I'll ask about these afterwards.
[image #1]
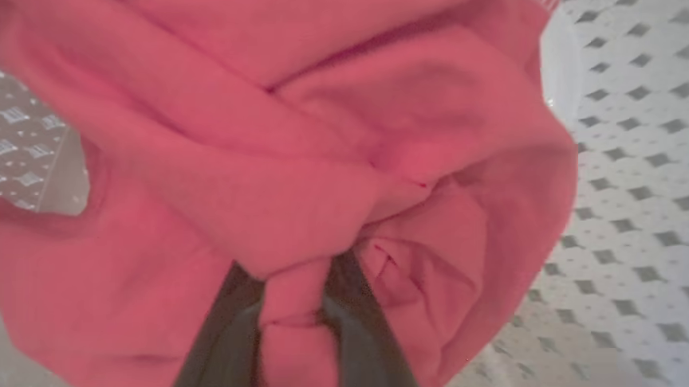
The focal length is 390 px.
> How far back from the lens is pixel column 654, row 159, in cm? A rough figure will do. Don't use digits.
Fourteen centimetres.
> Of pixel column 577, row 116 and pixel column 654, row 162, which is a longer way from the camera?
Pixel column 577, row 116.
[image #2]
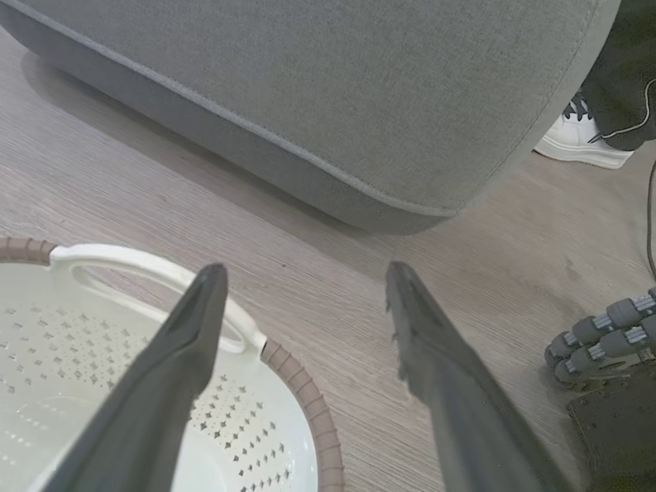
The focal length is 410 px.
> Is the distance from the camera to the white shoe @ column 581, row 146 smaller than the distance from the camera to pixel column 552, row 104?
Nope.
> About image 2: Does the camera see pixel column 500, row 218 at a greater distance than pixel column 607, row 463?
Yep.
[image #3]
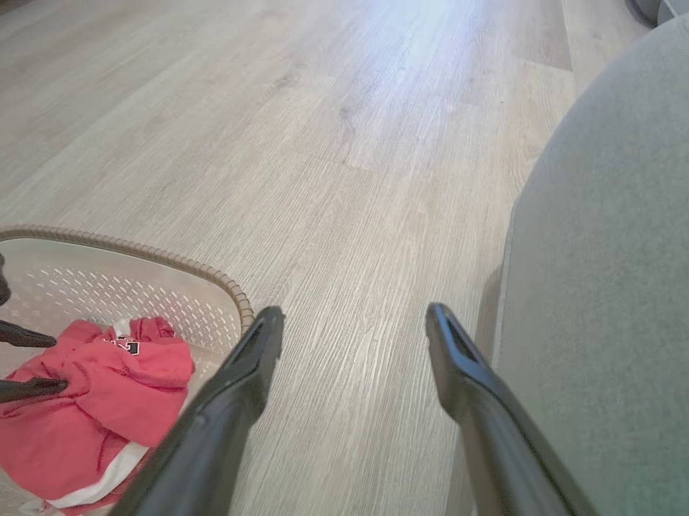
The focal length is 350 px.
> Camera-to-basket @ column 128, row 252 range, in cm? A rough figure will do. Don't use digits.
Thirty-one centimetres.
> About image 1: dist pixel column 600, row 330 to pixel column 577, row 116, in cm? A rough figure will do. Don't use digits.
Eight centimetres.
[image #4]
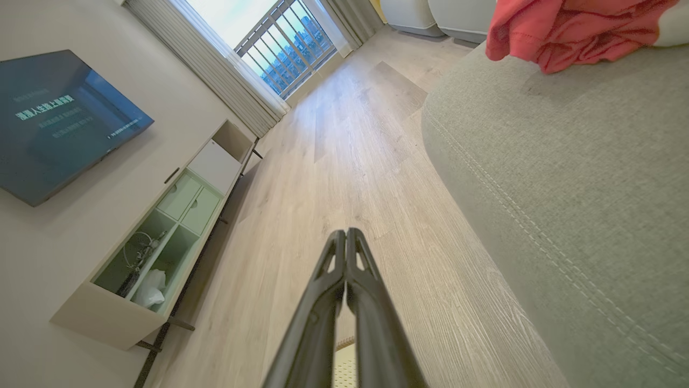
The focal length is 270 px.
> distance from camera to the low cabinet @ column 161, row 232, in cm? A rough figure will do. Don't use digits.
One hundred forty-eight centimetres.
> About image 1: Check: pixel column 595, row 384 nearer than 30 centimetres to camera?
Yep.
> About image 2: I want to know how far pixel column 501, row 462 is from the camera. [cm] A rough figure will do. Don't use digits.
Six centimetres.
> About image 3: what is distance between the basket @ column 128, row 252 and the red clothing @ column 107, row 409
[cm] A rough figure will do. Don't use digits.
Thirteen centimetres.
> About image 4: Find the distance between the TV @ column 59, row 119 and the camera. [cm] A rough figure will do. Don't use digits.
One hundred fifty-three centimetres.
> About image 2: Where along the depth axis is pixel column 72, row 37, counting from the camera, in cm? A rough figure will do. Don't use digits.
Thirty-four centimetres.
